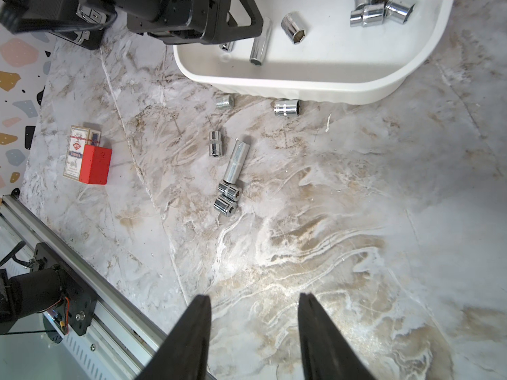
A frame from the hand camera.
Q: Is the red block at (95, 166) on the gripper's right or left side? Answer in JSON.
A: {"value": "left"}
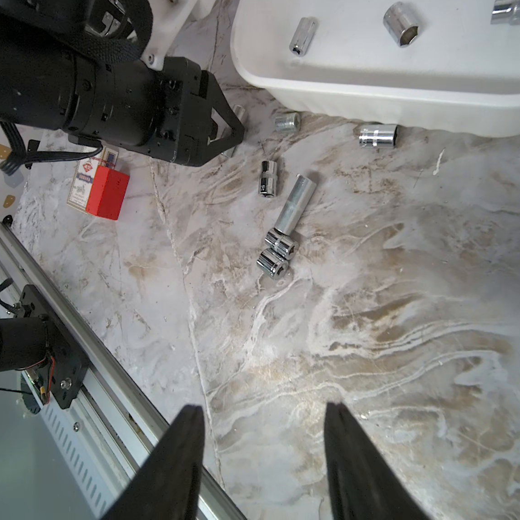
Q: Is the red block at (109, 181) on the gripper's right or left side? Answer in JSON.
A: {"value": "left"}
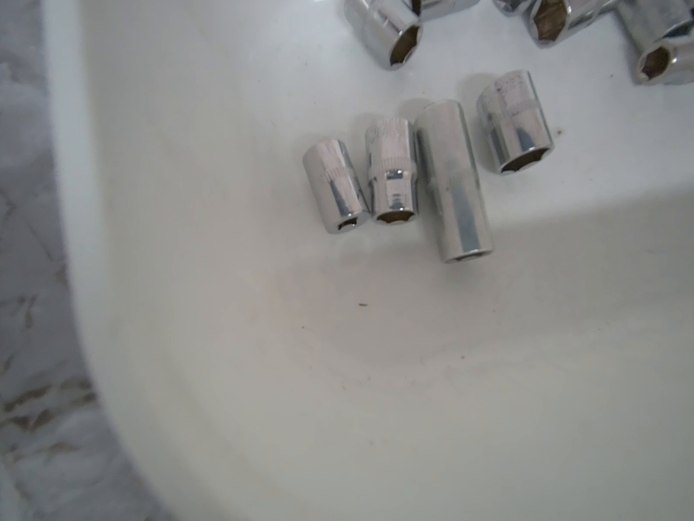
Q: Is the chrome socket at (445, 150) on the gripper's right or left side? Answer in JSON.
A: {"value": "right"}
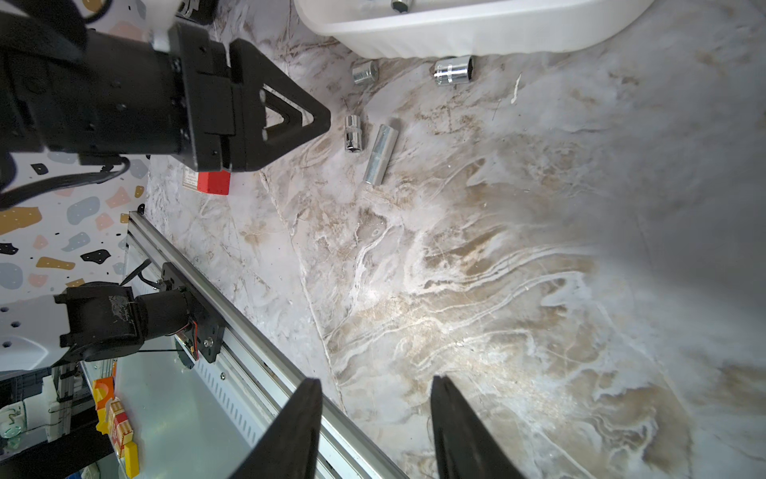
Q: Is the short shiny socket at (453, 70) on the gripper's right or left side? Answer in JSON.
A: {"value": "right"}
